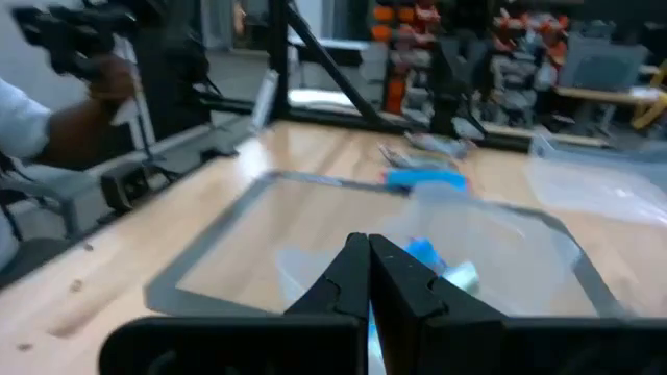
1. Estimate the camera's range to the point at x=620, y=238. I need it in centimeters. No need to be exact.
42
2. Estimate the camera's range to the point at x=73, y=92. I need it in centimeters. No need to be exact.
199
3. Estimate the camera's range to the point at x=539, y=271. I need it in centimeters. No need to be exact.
29
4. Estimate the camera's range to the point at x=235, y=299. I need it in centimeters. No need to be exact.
29
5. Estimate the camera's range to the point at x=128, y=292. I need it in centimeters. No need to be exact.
29
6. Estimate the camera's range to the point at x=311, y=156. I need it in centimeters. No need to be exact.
59
